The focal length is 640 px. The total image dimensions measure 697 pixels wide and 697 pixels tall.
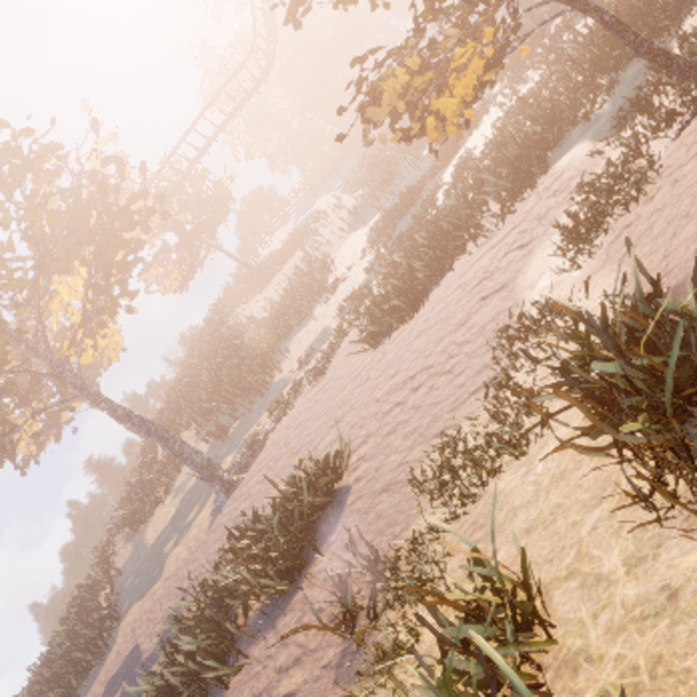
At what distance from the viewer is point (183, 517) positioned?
2577cm

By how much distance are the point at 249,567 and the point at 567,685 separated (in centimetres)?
737

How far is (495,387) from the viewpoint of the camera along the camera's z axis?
10.1 metres

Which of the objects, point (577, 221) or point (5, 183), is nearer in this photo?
point (577, 221)

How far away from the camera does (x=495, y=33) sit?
913 centimetres

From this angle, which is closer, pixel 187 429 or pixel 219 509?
pixel 219 509

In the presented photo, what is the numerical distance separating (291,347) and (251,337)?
625 cm

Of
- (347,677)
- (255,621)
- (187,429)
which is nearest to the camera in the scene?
(347,677)

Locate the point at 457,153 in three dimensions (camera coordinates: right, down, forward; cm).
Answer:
(426, -765, 2742)

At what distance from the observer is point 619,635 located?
15.2ft

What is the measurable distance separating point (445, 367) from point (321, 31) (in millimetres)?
56341

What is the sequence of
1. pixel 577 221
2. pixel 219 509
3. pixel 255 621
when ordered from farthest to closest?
pixel 219 509, pixel 577 221, pixel 255 621

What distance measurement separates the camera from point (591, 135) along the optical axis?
14.5m

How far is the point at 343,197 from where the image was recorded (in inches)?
1732

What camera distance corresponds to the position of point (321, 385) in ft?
68.3

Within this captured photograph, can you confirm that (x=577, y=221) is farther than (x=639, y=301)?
Yes

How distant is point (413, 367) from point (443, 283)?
326 centimetres

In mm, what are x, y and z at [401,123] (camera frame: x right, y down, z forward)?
(2871, -12742, 39318)

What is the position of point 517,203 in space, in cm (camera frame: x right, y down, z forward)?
(380, -320, 1557)

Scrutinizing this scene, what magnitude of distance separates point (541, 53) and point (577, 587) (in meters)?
22.8

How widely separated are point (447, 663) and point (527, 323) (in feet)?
23.7

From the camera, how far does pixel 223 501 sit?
21.4 metres

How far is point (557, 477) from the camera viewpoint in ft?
23.3
